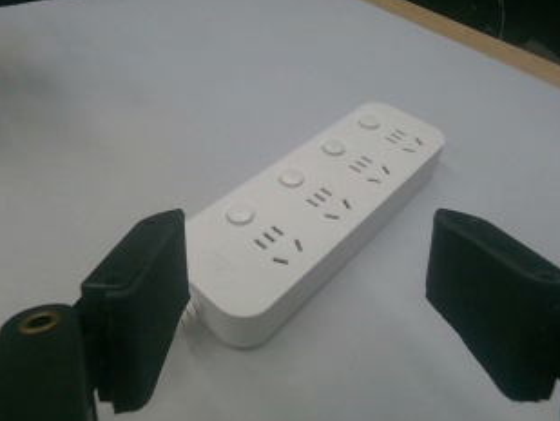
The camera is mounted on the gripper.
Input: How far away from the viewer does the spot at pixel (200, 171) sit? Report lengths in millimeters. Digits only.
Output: 282
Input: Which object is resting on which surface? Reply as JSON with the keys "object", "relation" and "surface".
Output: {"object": "white power strip", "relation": "on", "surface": "pale flat surface"}
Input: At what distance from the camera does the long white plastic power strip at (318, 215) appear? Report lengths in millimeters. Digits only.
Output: 216
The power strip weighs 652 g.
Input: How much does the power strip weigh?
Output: 652 g
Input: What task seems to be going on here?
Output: Possibly picking up the power strip
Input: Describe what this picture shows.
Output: A white power strip with four switches and four sets of outlets lies on a pale surface, with two dark gripper fingers on either side in the foreground.
